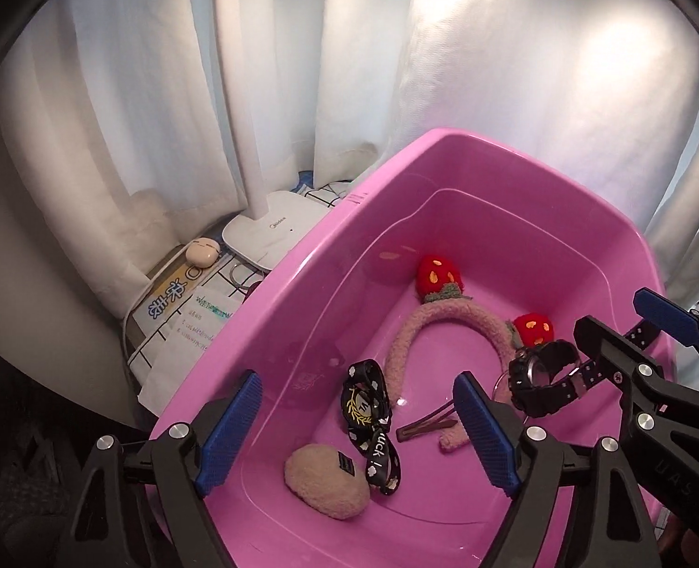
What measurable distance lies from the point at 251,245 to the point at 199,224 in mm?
93

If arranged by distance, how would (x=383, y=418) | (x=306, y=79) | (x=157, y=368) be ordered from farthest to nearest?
(x=306, y=79), (x=157, y=368), (x=383, y=418)

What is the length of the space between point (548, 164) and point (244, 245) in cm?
39.1

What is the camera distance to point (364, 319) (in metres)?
0.244

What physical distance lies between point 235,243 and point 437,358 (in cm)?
30.1

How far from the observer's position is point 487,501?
0.199 meters

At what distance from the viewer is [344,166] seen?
0.446m

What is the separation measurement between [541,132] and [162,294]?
52.8cm

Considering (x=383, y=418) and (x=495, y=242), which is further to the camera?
(x=495, y=242)

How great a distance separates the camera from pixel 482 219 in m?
0.280

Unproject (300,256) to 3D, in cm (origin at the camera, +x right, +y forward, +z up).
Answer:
(-2.3, 13.4, 1.3)

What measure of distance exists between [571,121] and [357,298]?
27.4cm

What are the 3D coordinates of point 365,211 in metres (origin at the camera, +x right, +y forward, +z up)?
(0.009, 0.161, 0.041)

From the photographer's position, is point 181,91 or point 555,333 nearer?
point 181,91

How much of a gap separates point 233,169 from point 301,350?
0.285 m

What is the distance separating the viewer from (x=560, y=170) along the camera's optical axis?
222mm

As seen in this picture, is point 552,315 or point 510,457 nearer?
point 510,457

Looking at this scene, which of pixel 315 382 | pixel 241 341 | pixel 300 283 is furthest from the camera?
pixel 315 382

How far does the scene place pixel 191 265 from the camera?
373 mm

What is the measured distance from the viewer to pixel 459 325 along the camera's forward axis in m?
0.313

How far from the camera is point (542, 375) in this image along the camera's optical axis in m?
0.168

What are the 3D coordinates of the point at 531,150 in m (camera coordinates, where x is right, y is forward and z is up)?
(0.214, 0.264, 0.163)

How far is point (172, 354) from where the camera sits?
11.52 inches
